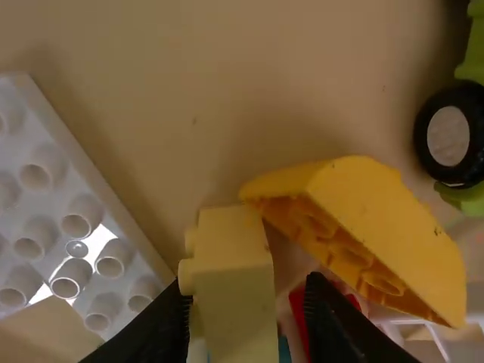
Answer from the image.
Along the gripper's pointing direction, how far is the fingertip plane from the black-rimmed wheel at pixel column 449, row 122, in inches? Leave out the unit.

0.5

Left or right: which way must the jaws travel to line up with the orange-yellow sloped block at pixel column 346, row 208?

right

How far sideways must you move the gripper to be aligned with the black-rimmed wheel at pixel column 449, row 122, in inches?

right 2.2

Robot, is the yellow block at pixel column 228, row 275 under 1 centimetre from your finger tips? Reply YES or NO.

NO.

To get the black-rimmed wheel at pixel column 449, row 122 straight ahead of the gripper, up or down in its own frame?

up

